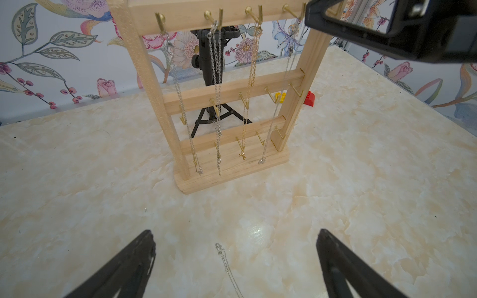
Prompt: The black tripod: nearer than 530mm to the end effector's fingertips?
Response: yes

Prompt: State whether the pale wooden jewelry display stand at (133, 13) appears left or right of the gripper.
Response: left

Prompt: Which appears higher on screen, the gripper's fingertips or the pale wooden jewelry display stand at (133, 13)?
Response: the pale wooden jewelry display stand at (133, 13)

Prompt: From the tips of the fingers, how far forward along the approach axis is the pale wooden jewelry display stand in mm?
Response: 100

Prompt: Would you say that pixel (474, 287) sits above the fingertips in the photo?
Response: no

